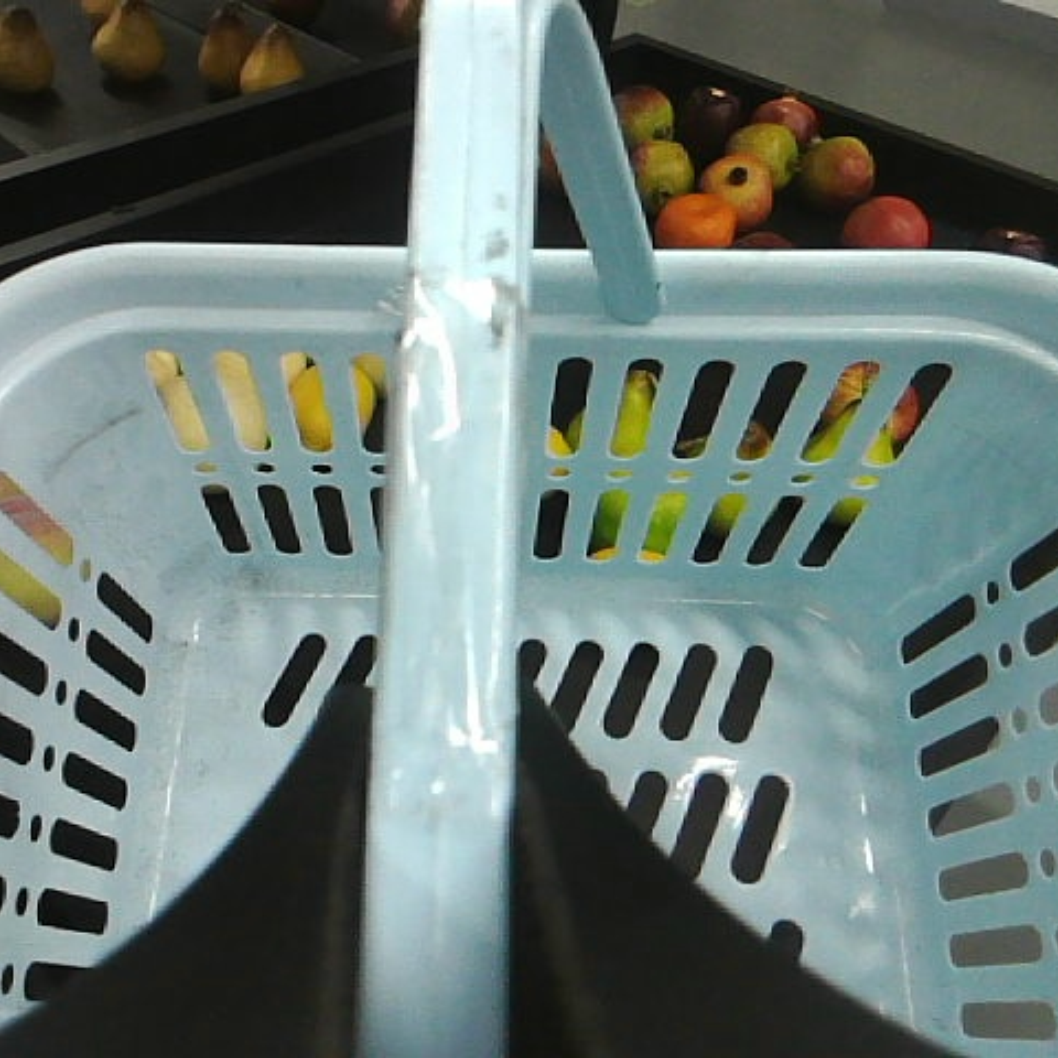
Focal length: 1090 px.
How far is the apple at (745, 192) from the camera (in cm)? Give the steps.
Real size ≈ 7.3 cm
Opposite edges: (717, 159), (767, 217)
Apparent size = √((767 − 717)² + (217 − 159)²) = 77 px
Depth = focal length × real size / apparent size = 1090 × 7.3 / 77 = 103.3 cm
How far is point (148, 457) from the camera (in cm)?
28.7
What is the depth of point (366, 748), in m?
0.101
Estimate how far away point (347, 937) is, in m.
0.076
